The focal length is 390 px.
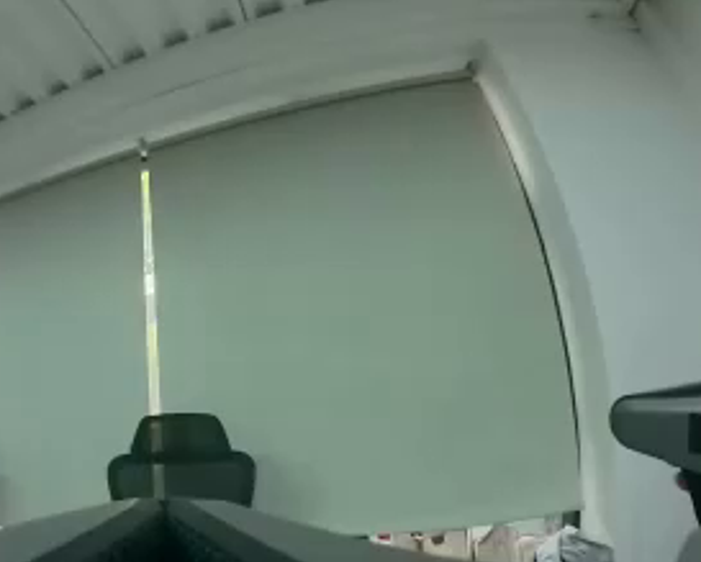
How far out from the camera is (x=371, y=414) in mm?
1639

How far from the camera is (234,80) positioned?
6.037 feet

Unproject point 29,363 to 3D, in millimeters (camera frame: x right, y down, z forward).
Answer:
(-1695, 452, 1580)

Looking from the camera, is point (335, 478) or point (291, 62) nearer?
point (335, 478)

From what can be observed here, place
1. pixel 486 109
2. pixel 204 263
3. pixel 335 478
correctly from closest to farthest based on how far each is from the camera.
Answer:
1. pixel 335 478
2. pixel 204 263
3. pixel 486 109

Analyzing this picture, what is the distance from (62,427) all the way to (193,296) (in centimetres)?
99.8

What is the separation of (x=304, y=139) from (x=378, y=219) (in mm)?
556

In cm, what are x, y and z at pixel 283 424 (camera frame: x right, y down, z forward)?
(-25.2, 61.0, 160.3)

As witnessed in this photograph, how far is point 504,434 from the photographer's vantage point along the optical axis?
1.646 meters

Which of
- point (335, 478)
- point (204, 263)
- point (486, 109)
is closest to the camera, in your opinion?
point (335, 478)

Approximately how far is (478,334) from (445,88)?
4.041ft

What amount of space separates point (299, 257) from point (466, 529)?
1.349 m

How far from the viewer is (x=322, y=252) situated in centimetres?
180.9

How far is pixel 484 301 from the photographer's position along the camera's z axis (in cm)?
178.3

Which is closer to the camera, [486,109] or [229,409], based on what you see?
[229,409]

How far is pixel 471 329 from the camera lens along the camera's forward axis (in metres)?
1.749

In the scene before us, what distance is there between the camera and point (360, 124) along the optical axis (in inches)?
78.67

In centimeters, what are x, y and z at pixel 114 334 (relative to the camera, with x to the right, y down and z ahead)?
(-113.3, 26.5, 165.4)

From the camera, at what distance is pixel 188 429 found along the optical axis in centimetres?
130.4

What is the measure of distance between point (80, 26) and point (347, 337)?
197.3cm

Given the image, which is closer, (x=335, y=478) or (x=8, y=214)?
(x=335, y=478)

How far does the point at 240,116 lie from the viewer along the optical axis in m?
1.961

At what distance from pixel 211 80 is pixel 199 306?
116.7 cm
